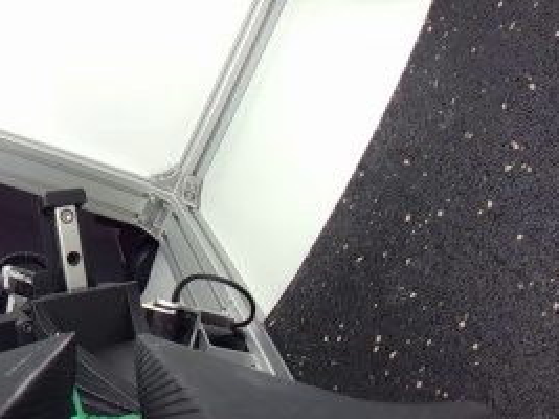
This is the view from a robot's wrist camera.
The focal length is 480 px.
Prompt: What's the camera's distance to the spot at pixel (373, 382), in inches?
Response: 15.3

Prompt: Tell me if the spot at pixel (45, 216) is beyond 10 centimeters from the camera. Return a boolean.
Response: true

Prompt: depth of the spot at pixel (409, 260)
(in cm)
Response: 40.5

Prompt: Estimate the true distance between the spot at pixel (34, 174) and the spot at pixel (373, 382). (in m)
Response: 0.591

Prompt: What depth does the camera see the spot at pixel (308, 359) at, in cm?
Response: 46.1

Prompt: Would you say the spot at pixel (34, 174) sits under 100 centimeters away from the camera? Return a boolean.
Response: true

